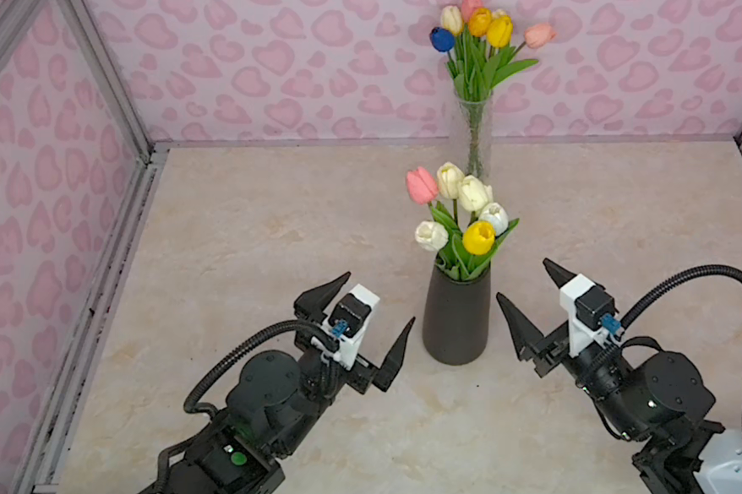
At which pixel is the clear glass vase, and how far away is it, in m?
(474, 108), 1.038 m
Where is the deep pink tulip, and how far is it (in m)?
(422, 186), 0.761 m
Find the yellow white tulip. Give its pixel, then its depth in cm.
(451, 18), 96.4 cm
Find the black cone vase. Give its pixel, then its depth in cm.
(455, 324), 92.5 cm
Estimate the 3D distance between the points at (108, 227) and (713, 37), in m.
1.128
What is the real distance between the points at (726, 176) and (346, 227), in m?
0.722
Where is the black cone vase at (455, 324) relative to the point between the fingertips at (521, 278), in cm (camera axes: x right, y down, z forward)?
-6.6, 9.1, 17.8
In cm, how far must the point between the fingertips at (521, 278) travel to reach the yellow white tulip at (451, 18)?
43.4
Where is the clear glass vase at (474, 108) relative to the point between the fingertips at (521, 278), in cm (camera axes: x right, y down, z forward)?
-2.8, -24.1, 29.1
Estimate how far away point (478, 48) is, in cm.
96.7
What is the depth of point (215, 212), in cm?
113.0
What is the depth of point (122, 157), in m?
1.197
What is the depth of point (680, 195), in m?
1.157
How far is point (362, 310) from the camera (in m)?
0.633
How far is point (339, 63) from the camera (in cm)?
111.9
